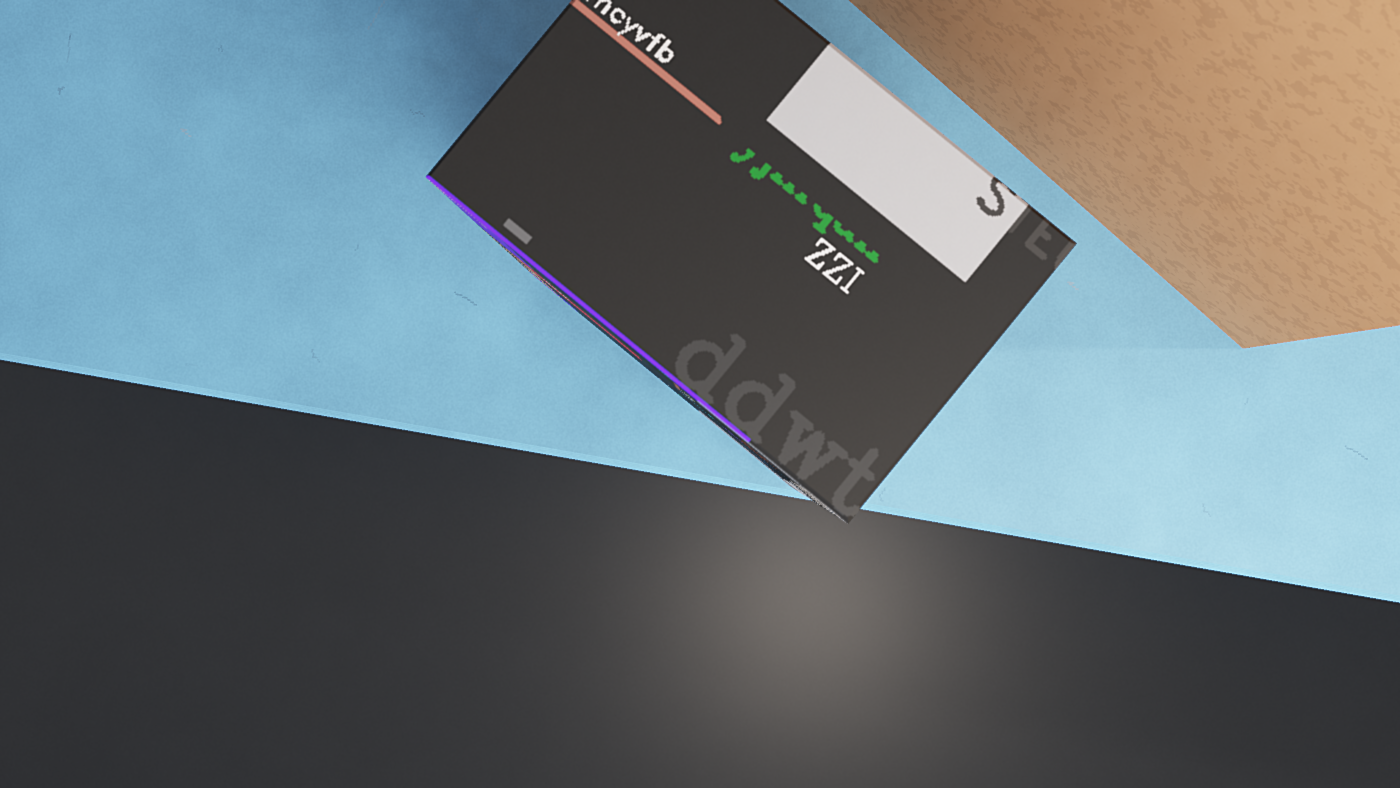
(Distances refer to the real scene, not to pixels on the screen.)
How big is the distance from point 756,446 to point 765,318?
0.072 feet

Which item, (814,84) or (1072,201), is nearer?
(814,84)

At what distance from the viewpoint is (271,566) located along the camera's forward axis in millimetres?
1106

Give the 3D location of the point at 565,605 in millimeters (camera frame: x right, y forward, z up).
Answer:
(-105, 1105, -165)

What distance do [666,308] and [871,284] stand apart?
3.5 centimetres

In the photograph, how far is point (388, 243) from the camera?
0.40 metres

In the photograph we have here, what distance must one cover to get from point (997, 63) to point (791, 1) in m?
0.07

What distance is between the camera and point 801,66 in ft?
0.80

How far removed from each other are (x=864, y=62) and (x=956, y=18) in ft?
0.17

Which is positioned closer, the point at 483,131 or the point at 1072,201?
the point at 483,131

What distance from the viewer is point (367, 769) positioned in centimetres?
110.2

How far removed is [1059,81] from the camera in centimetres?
33.9

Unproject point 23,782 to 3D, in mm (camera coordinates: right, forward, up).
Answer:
(-526, 1102, -302)

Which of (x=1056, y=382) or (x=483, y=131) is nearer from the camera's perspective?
(x=483, y=131)

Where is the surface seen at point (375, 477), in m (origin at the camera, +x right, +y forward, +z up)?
(-0.253, 1.107, -0.065)

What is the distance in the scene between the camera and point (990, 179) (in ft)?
0.79

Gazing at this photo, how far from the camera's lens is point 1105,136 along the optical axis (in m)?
0.35

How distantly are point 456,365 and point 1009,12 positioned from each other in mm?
178

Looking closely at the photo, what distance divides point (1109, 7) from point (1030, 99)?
0.247 feet

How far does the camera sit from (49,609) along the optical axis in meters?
1.10

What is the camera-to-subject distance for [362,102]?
0.40 meters
